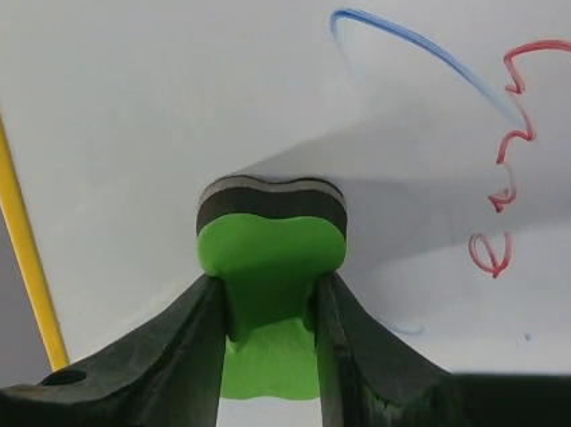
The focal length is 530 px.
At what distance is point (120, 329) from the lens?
17.1 centimetres

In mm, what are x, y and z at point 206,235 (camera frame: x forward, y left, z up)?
(127, 19, -5)

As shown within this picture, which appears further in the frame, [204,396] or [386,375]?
[204,396]

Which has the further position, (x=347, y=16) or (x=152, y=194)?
(x=152, y=194)

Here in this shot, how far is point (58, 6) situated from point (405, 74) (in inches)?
3.07

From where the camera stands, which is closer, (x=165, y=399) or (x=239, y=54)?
(x=165, y=399)

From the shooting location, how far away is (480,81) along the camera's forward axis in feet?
0.397

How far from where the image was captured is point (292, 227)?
12.5 centimetres

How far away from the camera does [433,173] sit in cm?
13.5

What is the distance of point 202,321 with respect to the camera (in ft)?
0.347

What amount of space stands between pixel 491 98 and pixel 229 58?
0.062 metres

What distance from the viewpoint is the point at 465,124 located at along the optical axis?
12.7 centimetres

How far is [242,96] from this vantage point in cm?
12.4

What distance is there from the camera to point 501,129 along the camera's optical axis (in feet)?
0.419

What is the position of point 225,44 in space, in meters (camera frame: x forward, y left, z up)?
(0.118, 0.013, 0.038)

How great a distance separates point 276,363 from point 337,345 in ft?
0.207

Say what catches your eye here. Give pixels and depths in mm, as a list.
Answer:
- red scribble [530, 137]: 129 mm
- green eraser [270, 246]: 128 mm

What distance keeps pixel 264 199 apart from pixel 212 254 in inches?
0.72
